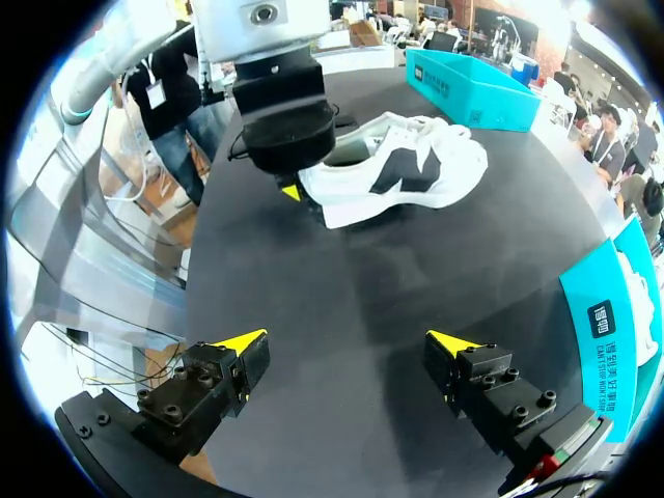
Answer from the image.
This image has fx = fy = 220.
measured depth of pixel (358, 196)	10.4in
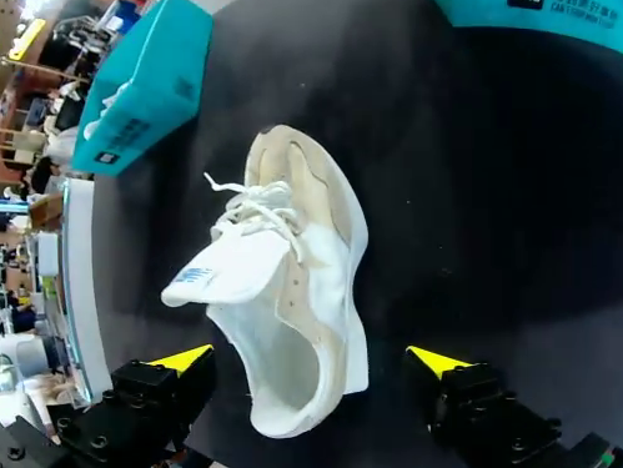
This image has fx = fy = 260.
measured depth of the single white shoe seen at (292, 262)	7.1in
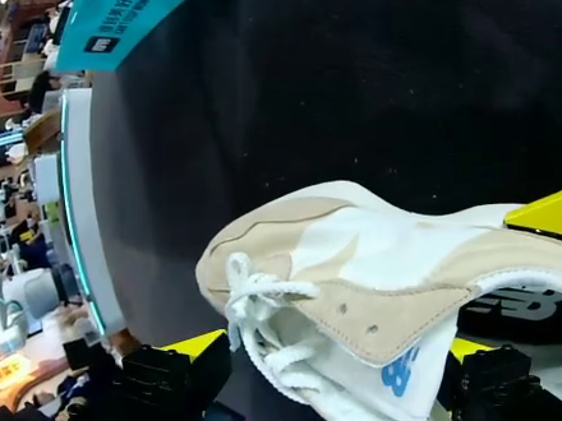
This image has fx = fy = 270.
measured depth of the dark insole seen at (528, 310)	3.5in
